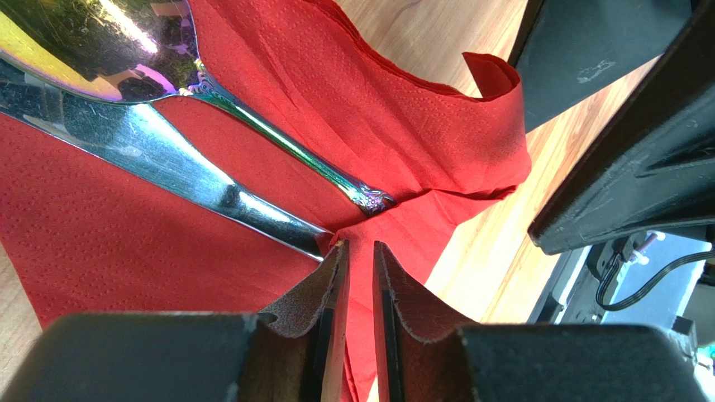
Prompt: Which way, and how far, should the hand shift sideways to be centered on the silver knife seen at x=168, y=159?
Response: 5.9 centimetres left

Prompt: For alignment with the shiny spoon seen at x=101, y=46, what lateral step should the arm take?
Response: 6.4 centimetres left

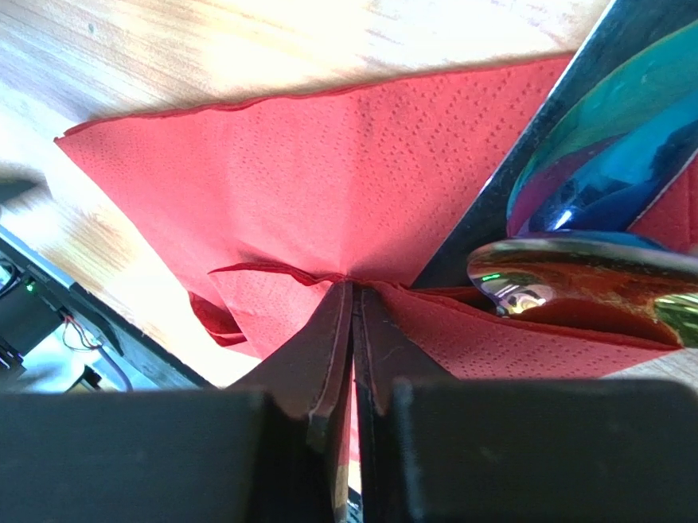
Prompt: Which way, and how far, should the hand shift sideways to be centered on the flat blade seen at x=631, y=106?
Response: 3.8 centimetres right

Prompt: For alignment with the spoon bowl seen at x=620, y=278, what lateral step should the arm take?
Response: 4.5 centimetres right

